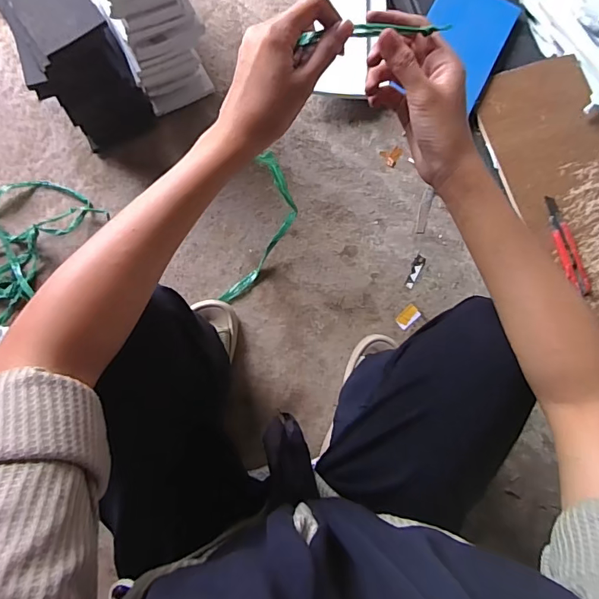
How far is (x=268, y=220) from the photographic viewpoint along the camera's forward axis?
80.3cm

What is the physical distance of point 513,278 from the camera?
1.085 ft

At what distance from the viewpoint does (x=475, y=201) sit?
0.328m

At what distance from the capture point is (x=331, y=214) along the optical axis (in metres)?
0.809

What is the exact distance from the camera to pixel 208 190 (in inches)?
12.49

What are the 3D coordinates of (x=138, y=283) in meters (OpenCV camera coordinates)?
(-0.113, -0.011, 0.301)

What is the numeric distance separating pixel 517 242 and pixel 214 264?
1.813 feet

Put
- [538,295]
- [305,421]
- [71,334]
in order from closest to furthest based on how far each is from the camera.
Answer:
[71,334] < [538,295] < [305,421]

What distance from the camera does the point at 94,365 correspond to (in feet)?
0.952

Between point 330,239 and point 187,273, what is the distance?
268 mm

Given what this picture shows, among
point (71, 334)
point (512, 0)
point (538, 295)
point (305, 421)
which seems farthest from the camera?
point (512, 0)

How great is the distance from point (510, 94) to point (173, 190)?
0.729 meters

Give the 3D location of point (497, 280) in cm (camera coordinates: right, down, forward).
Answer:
(15.7, -1.5, 34.2)

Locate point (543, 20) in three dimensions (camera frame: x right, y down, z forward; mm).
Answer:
(472, -540, 832)

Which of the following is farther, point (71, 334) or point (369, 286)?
point (369, 286)

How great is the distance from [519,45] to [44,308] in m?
0.938

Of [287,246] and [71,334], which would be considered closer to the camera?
[71,334]

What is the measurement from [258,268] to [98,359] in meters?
0.492

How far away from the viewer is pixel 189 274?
2.522 feet

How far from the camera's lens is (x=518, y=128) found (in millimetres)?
769

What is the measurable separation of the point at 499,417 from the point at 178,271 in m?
0.568

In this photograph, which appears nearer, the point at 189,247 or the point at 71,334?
the point at 71,334

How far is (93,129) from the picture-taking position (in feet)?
2.523
